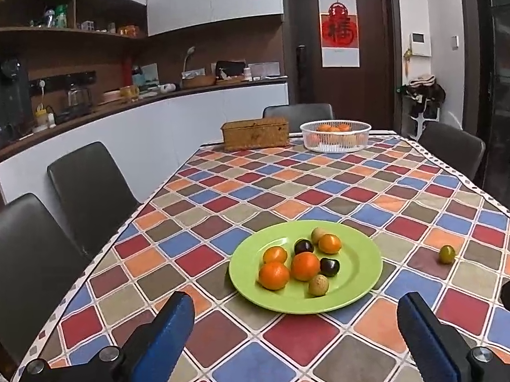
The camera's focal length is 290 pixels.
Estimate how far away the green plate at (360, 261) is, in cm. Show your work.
True size ≈ 21.7 cm
Opposite edges: (229, 267), (382, 267)
Apparent size = 382 - 229 = 153 px
Depth = focal length · true size / apparent size = 290 · 21.7 / 153 = 41.1 cm
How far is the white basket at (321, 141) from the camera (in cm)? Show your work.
True size ≈ 23.1 cm
Opposite edges: (302, 136), (368, 136)
Apparent size = 368 - 302 = 66 px
Depth = focal length · true size / apparent size = 290 · 23.1 / 66 = 101.5 cm
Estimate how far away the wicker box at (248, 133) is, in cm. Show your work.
True size ≈ 24.9 cm
Opposite edges: (222, 136), (288, 130)
Apparent size = √((288 - 222)² + (136 - 130)²) = 66 px
Depth = focal length · true size / apparent size = 290 · 24.9 / 66 = 109.4 cm
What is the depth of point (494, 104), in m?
1.556
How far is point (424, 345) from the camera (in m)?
0.087
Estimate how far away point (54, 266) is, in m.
0.624
